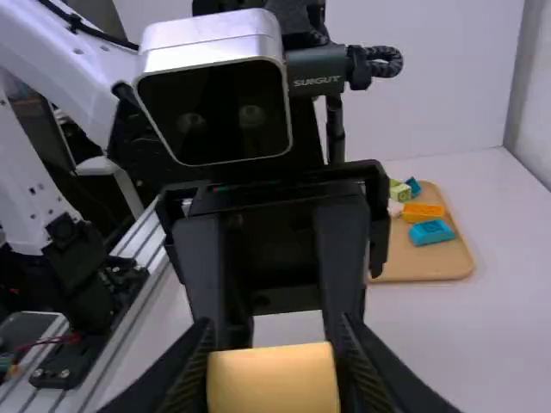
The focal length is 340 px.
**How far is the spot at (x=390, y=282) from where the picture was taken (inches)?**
Depth: 19.2 inches.

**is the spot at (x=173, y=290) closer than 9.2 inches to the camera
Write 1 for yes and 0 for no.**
0

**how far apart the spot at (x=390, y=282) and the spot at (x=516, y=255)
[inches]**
About 7.3 inches.

